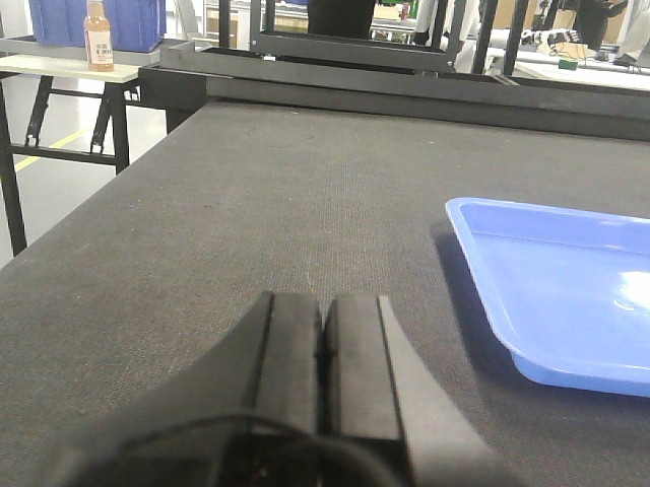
For this image, determine the depth of point [198, 437]. (Unit: cm) Reply in plain English.
Along the camera's viewing axis, point [198, 437] is 6.3 centimeters out.
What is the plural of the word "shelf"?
Shelves
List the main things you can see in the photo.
A dark table, a blue tray, gripper fingers, a bottle and a blue bin
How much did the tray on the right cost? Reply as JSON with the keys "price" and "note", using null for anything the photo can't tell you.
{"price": null, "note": "The photo doesn't show what the tray cost."}
How far away from the viewer does the bottle at pixel [99, 37] sit? (Unit: cm) Reply in plain English.
Relative to the camera, the bottle at pixel [99, 37] sits at a depth of 95.0 centimeters.
i need the depth for point [486, 184]
(Unit: cm) Reply in plain English.
Point [486, 184] sits 67.1 centimeters from the camera.
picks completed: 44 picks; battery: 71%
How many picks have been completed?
44 picks
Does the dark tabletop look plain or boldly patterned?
Plain, with a fine grain
Which is farther out, point [296, 383] or point [464, 159]? Reply in plain English.
Of point [296, 383] and point [464, 159], the camera is farther from point [464, 159].
